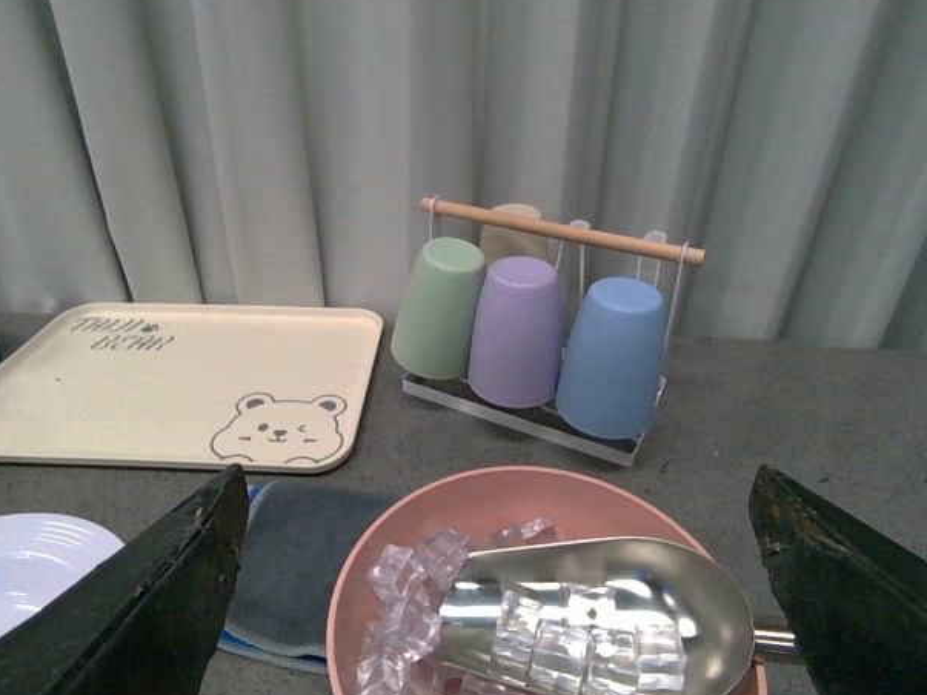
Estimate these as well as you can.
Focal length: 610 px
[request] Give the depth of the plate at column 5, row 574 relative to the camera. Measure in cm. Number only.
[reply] 40.4
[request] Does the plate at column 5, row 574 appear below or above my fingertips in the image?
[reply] below
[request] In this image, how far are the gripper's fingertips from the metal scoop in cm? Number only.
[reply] 23.4
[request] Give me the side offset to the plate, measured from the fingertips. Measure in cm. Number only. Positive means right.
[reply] -29.5
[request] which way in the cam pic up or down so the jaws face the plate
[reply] down
